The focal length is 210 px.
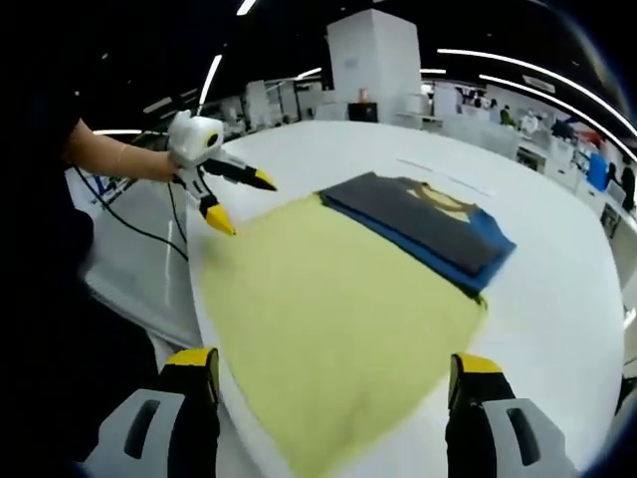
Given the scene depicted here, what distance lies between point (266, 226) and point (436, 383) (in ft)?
1.048

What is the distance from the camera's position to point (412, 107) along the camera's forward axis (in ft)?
7.106

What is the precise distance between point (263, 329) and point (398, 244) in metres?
0.196

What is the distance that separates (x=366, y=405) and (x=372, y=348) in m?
0.055

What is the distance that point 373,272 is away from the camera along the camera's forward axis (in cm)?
24.3

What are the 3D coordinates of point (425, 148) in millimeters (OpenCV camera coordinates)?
(339, -375, 622)

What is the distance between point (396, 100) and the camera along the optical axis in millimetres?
2340

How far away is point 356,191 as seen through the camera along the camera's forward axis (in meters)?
0.383

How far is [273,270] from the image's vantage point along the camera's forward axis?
0.264 meters

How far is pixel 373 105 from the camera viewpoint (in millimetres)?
2274

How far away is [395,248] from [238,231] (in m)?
0.256

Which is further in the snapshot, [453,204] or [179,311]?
[453,204]

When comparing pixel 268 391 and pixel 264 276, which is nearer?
pixel 268 391

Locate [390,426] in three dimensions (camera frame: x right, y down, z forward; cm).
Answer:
(4.6, 12.8, 11.5)

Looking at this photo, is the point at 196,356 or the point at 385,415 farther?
the point at 385,415

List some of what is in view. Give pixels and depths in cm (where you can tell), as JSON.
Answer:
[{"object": "pale yellow template sheet", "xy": [327, 308], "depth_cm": 21.4}, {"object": "folded garment", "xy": [419, 225], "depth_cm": 29.2}, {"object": "white pillar", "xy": [374, 65]}, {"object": "round white table", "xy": [558, 299]}]

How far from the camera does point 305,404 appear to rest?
13.8 cm

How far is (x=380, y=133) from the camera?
83.5cm
